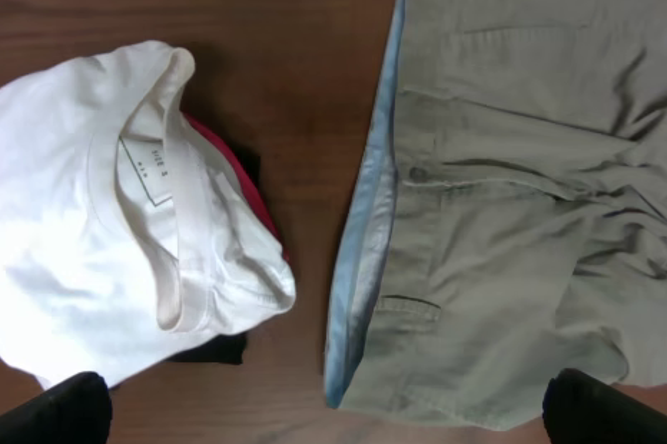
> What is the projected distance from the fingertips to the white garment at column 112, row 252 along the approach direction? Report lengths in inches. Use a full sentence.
In the gripper's forward direction, the gap from the tips to the white garment at column 112, row 252 measures 6.7 inches.
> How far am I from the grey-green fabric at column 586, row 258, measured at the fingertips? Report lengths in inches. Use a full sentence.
The straight-line distance between the gripper tips and the grey-green fabric is 15.2 inches.
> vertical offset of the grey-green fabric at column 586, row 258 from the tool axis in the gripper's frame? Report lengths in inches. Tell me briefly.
It's 5.1 inches down in the gripper's frame.
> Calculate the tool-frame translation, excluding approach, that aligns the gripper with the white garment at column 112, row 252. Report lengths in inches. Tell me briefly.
Move 5.1 inches left and 2.4 inches down.
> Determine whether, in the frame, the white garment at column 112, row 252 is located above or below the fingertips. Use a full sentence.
The white garment at column 112, row 252 appears above the fingertips in the frame.
